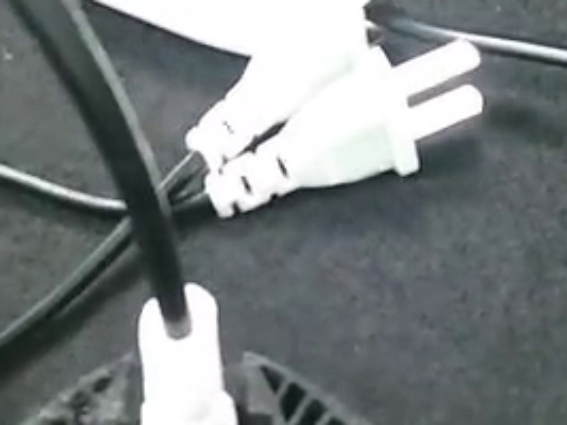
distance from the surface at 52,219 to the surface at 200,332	75 mm
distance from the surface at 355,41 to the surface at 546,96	41 mm
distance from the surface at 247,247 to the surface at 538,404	57 mm
